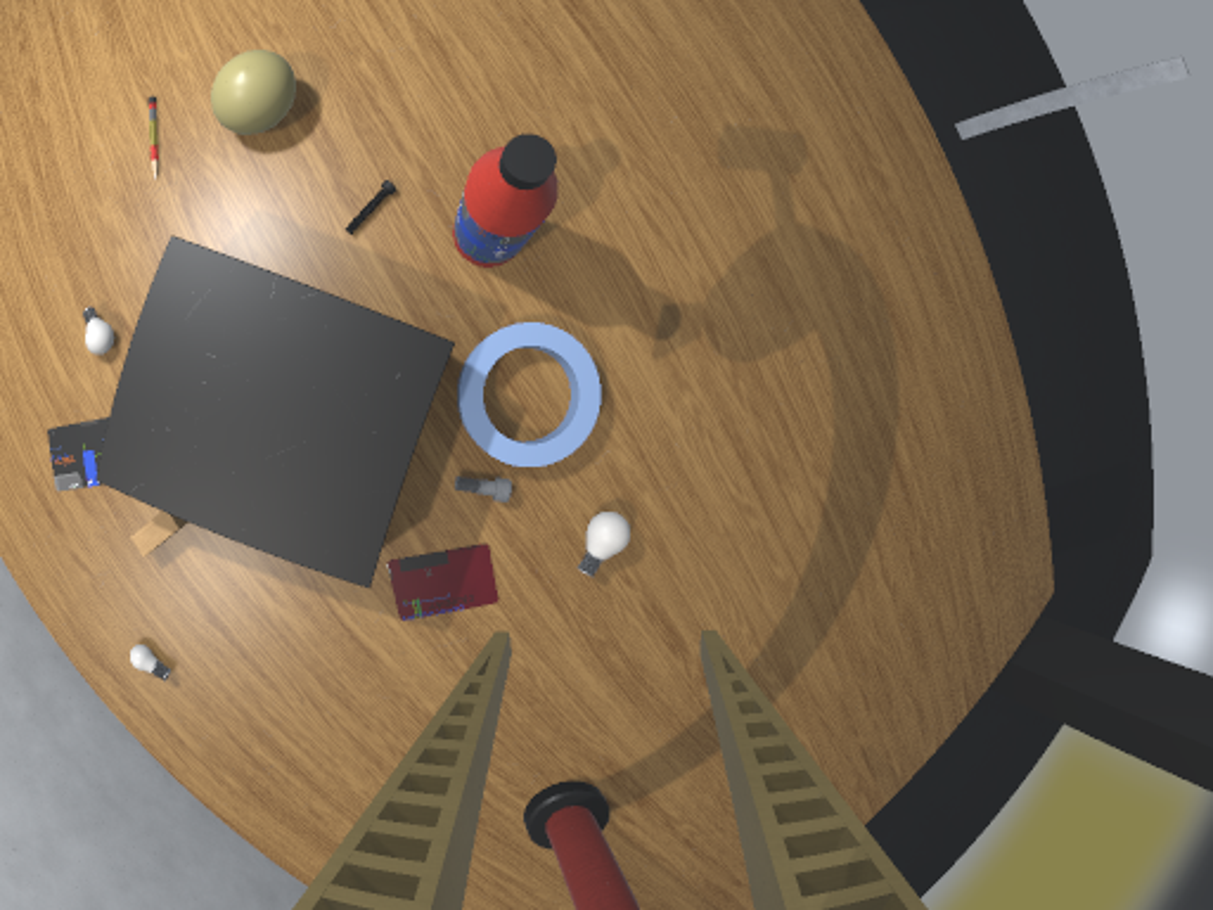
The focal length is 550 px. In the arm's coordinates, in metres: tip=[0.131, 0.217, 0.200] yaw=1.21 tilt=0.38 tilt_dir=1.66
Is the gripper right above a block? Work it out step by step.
Block: pixel (157, 532)
Where the gripper would land: (487, 492)
Error right in the picture ≈ -0.274 m
Error up in the picture ≈ -0.016 m
Picture right, in the arm's axes = (cos(yaw), sin(yaw)) = (cos(1.21), sin(1.21)) = (0.353, 0.936)
Picture up, in the arm's axes = (-sin(yaw), cos(yaw)) = (-0.936, 0.353)
Move = error right × picture right + error up × picture up = -0.274 × (0.353, 0.936) + (-0.016) × (-0.936, 0.353) = (-0.082, -0.262) m
New position = tip + move = (0.131, 0.217) + (-0.082, -0.262) = (0.049, -0.045) m
Length of the move = √((-0.082)² + (-0.262)²) = 0.275 m
Lined up (within 0.02 m)? 0.275 ≥ 0.02, so no
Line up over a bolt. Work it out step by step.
Bolt: pixel (482, 486)
Where the gripper would land: (487, 492)
Error right in the picture ≈ -0.004 m
Error up in the picture ≈ 0.005 m
Picture right, in the arm's axes = (cos(yaw), sin(yaw)) = (cos(1.21), sin(1.21)) = (0.353, 0.936)
Picture up, in the arm's axes = (-sin(yaw), cos(yaw)) = (-0.936, 0.353)
Move = error right × picture right + error up × picture up = -0.004 × (0.353, 0.936) + 0.005 × (-0.936, 0.353) = (-0.006, -0.002) m
New position = tip + move = (0.131, 0.217) + (-0.006, -0.002) = (0.125, 0.215) m
Length of the move = √((-0.006)² + (-0.002)²) = 0.006 m
Lined up to begin with (within 0.02 m)? 0.006 < 0.02, so yes
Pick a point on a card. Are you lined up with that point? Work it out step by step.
Card: pixel (444, 581)
Where the gripper would land: (487, 492)
Error right in the picture ≈ -0.039 m
Error up in the picture ≈ -0.076 m
Picture right, in the arm's axes = (cos(yaw), sin(yaw)) = (cos(1.21), sin(1.21)) = (0.353, 0.936)
Picture up, in the arm's axes = (-sin(yaw), cos(yaw)) = (-0.936, 0.353)
Move = error right × picture right + error up × picture up = -0.039 × (0.353, 0.936) + (-0.076) × (-0.936, 0.353) = (0.057, -0.063) m
New position = tip + move = (0.131, 0.217) + (0.057, -0.063) = (0.188, 0.154) m
Length of the move = √(0.057² + (-0.063)²) = 0.085 m
Lined up (within 0.02 m)? 0.085 ≥ 0.02, so no
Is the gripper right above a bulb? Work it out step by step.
Bulb: pixel (605, 539)
Where the gripper would land: (487, 492)
Error right in the picture ≈ 0.091 m
Error up in the picture ≈ -0.042 m
Picture right, in the arm's axes = (cos(yaw), sin(yaw)) = (cos(1.21), sin(1.21)) = (0.353, 0.936)
Picture up, in the arm's axes = (-sin(yaw), cos(yaw)) = (-0.936, 0.353)
Move = error right × picture right + error up × picture up = 0.091 × (0.353, 0.936) + (-0.042) × (-0.936, 0.353) = (0.071, 0.070) m
New position = tip + move = (0.131, 0.217) + (0.071, 0.070) = (0.202, 0.287) m
Length of the move = √(0.071² + 0.070²) = 0.100 m
Lined up (within 0.02 m)? 0.100 ≥ 0.02, so no
